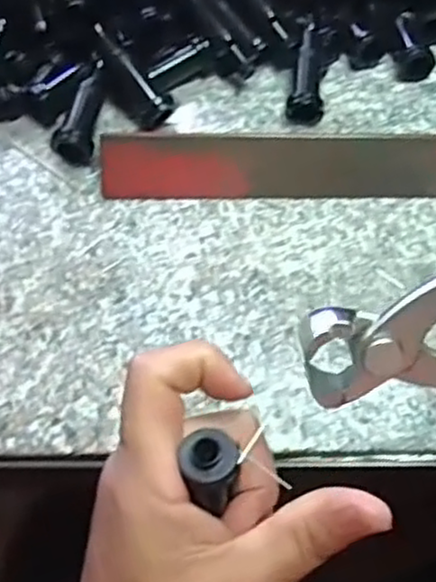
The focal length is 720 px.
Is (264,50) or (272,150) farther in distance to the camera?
(264,50)

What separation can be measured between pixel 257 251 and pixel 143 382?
7.32 inches

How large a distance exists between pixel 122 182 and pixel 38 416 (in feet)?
0.467

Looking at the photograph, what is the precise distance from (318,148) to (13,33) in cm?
21.1

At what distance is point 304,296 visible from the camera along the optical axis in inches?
15.39

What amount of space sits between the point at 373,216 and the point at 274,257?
0.067 meters

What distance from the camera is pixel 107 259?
400mm

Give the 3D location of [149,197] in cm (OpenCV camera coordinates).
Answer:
(-4.0, -5.4, 42.0)

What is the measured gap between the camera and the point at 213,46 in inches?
18.15

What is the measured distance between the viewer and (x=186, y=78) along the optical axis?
458 mm

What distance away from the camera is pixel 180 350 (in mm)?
238

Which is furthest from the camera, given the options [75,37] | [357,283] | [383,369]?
[75,37]

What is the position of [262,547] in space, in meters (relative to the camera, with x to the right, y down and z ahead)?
(0.014, 0.080, 0.224)

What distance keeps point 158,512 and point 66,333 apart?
0.171 m

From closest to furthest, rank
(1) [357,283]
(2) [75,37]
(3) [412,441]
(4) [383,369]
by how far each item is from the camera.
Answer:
(4) [383,369], (3) [412,441], (1) [357,283], (2) [75,37]

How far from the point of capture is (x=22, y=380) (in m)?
0.361

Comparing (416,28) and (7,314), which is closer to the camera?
(7,314)

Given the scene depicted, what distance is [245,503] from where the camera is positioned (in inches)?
9.83

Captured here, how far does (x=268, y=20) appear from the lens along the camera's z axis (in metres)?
0.460

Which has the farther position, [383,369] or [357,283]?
[357,283]

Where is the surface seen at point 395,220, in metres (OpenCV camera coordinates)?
(0.105, -0.042, 0.420)

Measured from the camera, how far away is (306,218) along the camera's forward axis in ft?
1.375

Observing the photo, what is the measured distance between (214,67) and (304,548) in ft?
1.115
